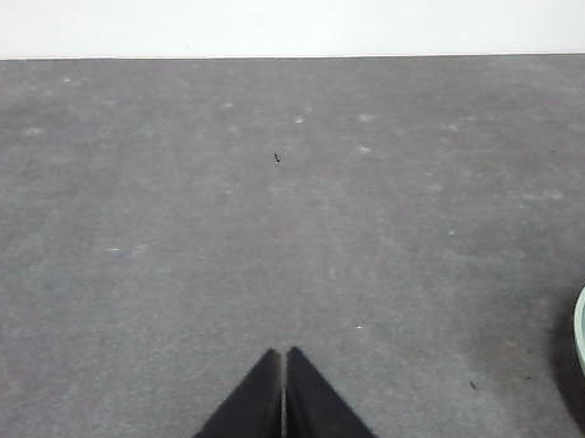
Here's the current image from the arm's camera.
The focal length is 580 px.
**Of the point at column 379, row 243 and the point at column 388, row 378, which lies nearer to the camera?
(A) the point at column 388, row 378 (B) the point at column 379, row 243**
A

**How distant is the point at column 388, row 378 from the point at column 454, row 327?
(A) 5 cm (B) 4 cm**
A

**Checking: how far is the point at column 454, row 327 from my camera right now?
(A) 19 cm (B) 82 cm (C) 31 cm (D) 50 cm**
C

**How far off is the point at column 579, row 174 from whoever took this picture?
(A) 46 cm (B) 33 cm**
A

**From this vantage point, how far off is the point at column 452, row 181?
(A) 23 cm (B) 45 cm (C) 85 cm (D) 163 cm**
B

